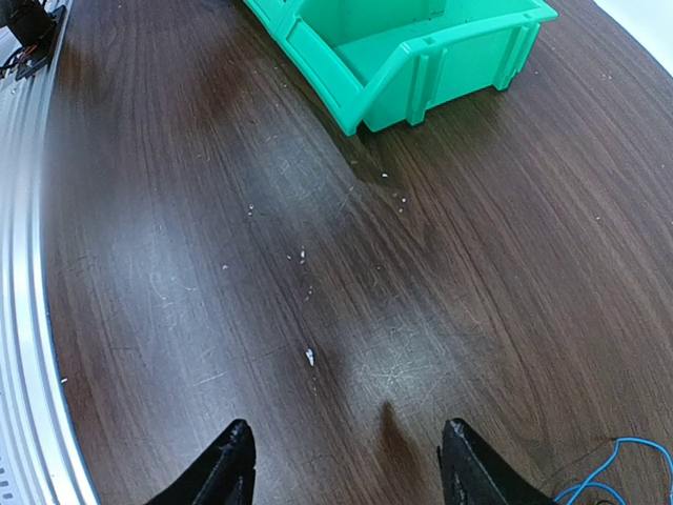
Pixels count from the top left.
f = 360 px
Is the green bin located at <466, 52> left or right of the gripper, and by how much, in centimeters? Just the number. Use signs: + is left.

-7.8

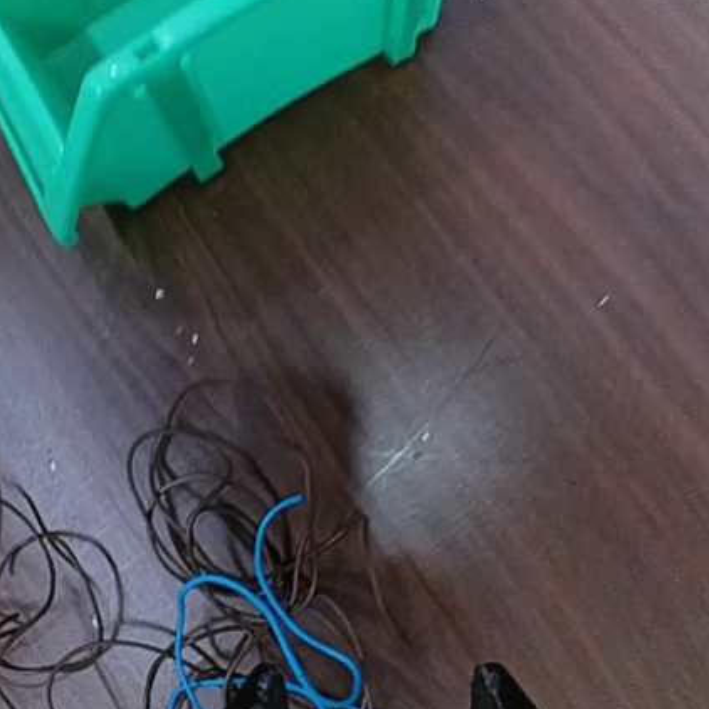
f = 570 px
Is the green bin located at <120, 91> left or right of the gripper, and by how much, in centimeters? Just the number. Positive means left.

+6.6

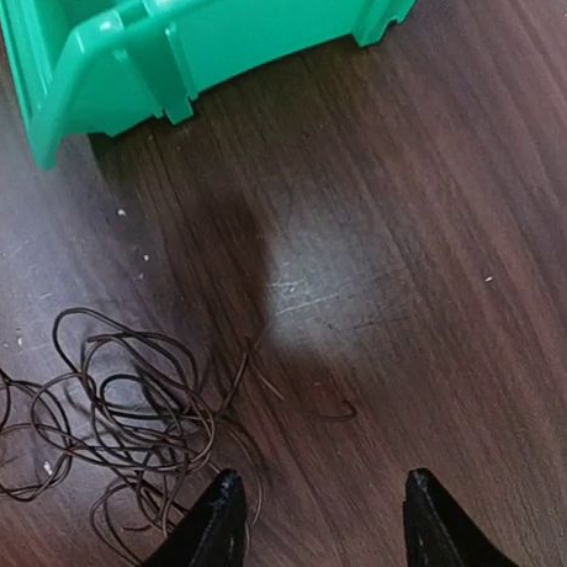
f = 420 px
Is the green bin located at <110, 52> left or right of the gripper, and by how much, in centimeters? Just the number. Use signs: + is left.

+5.7

